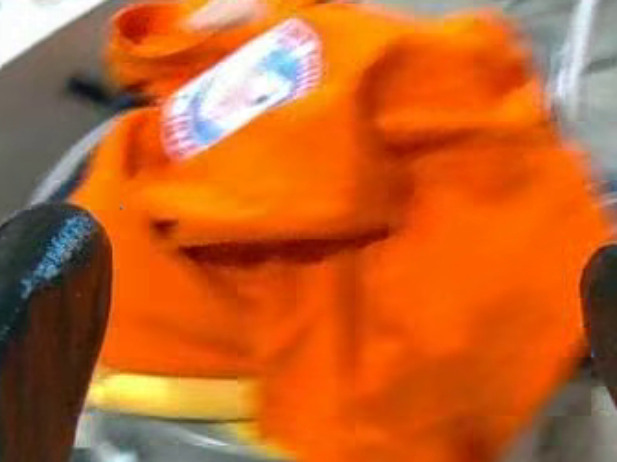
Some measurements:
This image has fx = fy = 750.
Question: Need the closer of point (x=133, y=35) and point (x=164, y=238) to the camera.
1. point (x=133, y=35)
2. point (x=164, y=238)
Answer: 2

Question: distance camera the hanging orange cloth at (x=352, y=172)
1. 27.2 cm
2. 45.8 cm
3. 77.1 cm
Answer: 1

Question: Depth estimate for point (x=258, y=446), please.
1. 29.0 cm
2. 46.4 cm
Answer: 1

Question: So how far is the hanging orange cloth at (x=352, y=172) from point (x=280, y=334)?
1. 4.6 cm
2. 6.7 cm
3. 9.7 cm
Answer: 2

